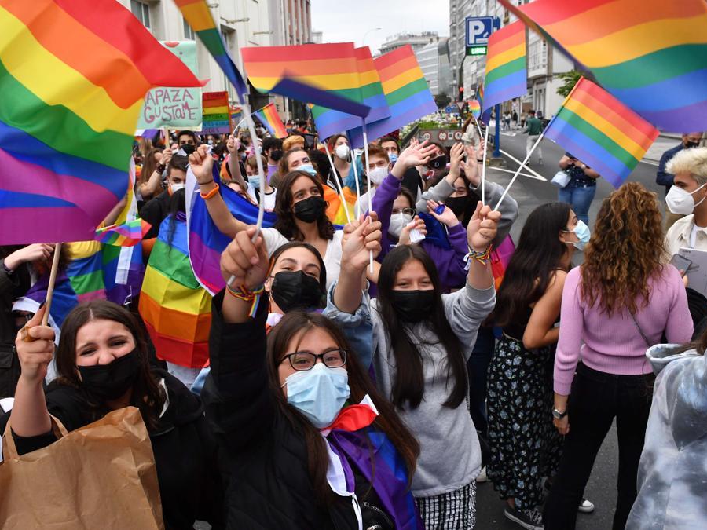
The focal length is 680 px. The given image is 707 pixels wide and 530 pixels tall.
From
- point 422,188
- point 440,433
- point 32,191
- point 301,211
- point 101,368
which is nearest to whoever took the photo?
point 32,191

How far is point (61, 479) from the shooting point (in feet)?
5.60

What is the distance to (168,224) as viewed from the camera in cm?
422

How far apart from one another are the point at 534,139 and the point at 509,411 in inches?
912

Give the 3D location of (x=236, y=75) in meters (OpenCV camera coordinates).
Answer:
(-0.31, -0.51, 1.81)

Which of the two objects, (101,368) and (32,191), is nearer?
(32,191)

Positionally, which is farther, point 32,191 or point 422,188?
point 422,188

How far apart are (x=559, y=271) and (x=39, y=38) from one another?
254 centimetres

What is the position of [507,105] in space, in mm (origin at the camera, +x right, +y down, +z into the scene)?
(10900, -11275, 48491)

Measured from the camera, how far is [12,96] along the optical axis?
75.1 inches

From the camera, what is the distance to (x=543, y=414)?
3643 mm

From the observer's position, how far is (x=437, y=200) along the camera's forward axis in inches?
184

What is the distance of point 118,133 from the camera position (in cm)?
198

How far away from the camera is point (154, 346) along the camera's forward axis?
4124mm

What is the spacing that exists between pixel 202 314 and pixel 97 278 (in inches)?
28.0

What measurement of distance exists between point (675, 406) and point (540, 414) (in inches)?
68.7

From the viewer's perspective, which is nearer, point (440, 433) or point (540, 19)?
point (540, 19)

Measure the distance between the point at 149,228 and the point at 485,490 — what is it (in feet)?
9.66

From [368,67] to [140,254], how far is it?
2.03 m

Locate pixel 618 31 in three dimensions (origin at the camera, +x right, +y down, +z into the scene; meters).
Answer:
(0.73, -0.65, 1.91)

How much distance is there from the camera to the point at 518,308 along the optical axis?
3477mm

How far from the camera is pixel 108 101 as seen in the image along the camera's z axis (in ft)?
6.45

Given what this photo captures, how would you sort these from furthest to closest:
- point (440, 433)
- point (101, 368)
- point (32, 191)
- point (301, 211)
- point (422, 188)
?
1. point (422, 188)
2. point (301, 211)
3. point (440, 433)
4. point (101, 368)
5. point (32, 191)
